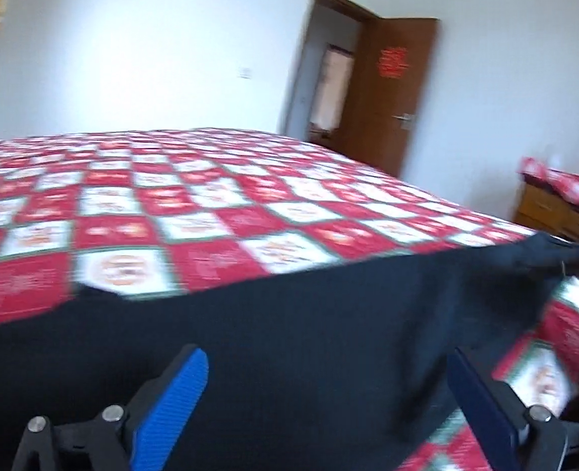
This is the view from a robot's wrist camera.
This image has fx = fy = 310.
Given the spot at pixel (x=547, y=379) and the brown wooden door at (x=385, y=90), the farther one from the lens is the brown wooden door at (x=385, y=90).
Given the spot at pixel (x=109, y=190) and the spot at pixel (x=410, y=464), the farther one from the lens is the spot at pixel (x=109, y=190).
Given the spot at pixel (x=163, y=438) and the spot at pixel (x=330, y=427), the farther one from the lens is the spot at pixel (x=330, y=427).
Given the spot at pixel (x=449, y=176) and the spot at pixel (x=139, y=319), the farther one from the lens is the spot at pixel (x=449, y=176).
